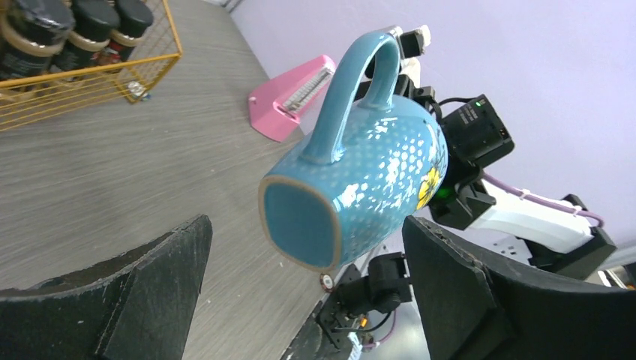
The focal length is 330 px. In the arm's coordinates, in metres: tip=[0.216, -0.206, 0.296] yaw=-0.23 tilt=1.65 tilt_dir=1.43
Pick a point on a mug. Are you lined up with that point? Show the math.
Mug: pixel (367, 172)
Spot straight below the gripper: (310, 220)
Error right in the picture ≈ 0.005 m
Error up in the picture ≈ 0.014 m
Picture right, in the arm's axes = (cos(yaw), sin(yaw)) = (cos(-0.23), sin(-0.23)) = (0.974, -0.228)
Picture up, in the arm's axes = (-sin(yaw), cos(yaw)) = (0.228, 0.974)
Move = error right * picture right + error up * picture up = 0.005 * (0.974, -0.228) + 0.014 * (0.228, 0.974) = (0.008, 0.012) m
Goal = tip + move = (0.216, -0.206) + (0.008, 0.012) = (0.224, -0.194) m
Length of the move = sqrt(0.008^2 + 0.012^2) = 0.014 m
Lined up (within 0.02 m)? 0.014 < 0.02, so yes
